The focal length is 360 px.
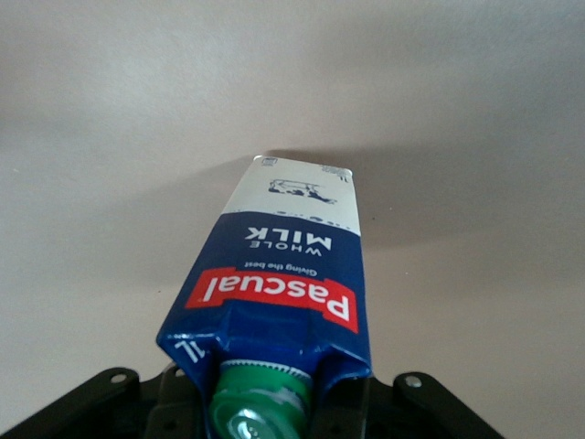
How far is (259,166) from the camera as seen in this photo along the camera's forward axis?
21.0 cm

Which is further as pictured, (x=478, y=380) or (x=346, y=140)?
(x=478, y=380)

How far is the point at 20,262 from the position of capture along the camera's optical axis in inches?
13.14

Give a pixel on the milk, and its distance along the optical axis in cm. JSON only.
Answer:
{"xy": [290, 280], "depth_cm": 11.6}

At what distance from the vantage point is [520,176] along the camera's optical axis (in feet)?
0.94

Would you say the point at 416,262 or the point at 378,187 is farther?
the point at 416,262

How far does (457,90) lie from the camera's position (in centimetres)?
26.0

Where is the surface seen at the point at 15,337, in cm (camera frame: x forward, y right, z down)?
(37.5, -29.8, 12.2)

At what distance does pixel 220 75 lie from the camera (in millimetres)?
260

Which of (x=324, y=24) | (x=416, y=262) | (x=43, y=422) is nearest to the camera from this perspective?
(x=43, y=422)

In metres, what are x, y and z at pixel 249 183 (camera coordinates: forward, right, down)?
(0.184, -0.024, -0.021)

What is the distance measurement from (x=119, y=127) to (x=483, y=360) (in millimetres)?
416

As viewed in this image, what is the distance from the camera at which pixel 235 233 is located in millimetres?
140

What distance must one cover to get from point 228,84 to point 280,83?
0.04m

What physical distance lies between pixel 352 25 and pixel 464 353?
33.1 cm

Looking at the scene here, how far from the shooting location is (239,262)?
0.12 metres

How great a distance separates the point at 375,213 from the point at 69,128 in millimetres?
258

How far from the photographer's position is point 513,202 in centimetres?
29.7
